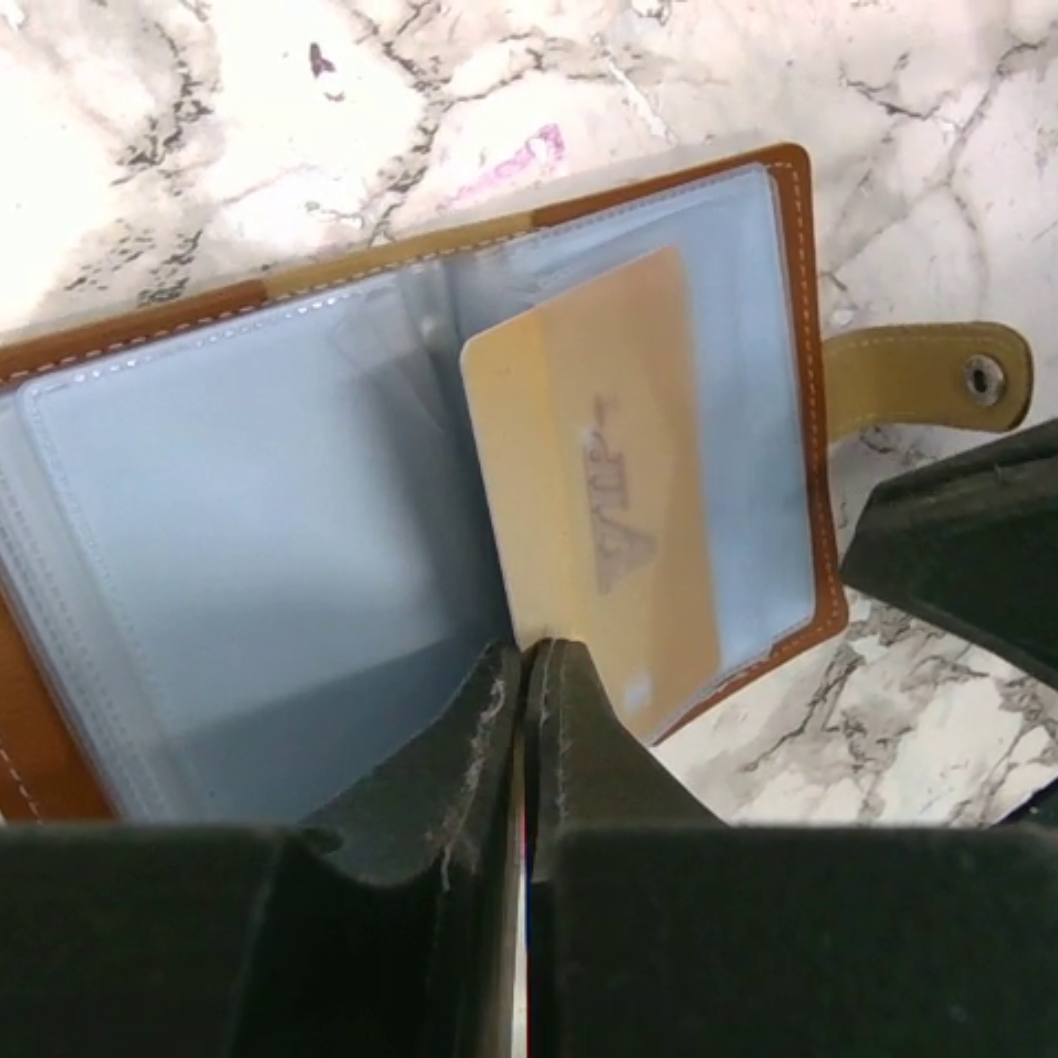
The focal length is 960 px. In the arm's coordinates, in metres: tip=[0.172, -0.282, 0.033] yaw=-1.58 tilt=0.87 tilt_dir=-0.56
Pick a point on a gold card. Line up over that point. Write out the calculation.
Gold card: at (578, 369)
Spot straight below the gripper: (476, 630)
Gap right in the image ≈ 0.008 m
Gap up in the image ≈ 0.045 m
Image right, in the arm's axes = (cos(yaw), sin(yaw)) = (cos(-1.58), sin(-1.58)) = (-0.009, -1.000)
Image up, in the arm's axes = (-sin(yaw), cos(yaw)) = (1.000, -0.009)
Move = gap right × image right + gap up × image up = 0.008 × (-0.009, -1.000) + 0.045 × (1.000, -0.009) = (0.045, -0.008) m
Target = tip + move = (0.172, -0.282) + (0.045, -0.008) = (0.217, -0.290) m
Distance to move = √(0.045² + (-0.008)²) = 0.046 m
Lined up before moving (within 0.02 m)? 0.046 ≥ 0.02, so no
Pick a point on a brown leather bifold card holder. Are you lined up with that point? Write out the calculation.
Brown leather bifold card holder: at (181, 505)
Spot straight below the gripper: (476, 630)
Gap right in the image ≈ -0.049 m
Gap up in the image ≈ 0.027 m
Image right, in the arm's axes = (cos(yaw), sin(yaw)) = (cos(-1.58), sin(-1.58)) = (-0.009, -1.000)
Image up, in the arm's axes = (-sin(yaw), cos(yaw)) = (1.000, -0.009)
Move = gap right × image right + gap up × image up = -0.049 × (-0.009, -1.000) + 0.027 × (1.000, -0.009) = (0.027, 0.049) m
Target = tip + move = (0.172, -0.282) + (0.027, 0.049) = (0.199, -0.233) m
Distance to move = √(0.027² + 0.049²) = 0.056 m
Lined up (within 0.02 m)? 0.056 ≥ 0.02, so no
